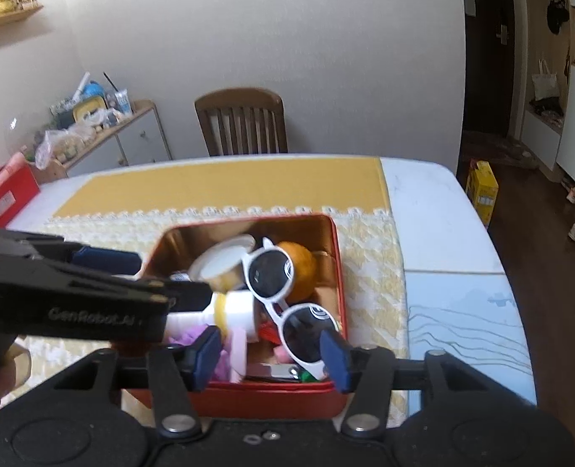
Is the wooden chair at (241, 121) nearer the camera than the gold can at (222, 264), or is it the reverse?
The gold can
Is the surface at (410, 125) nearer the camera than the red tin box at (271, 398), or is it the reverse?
The red tin box at (271, 398)
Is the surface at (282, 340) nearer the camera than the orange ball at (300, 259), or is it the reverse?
The surface at (282, 340)
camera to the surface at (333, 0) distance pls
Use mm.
About 889 mm
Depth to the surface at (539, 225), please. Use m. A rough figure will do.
About 1.45 m
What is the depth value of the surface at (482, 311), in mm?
About 268 mm
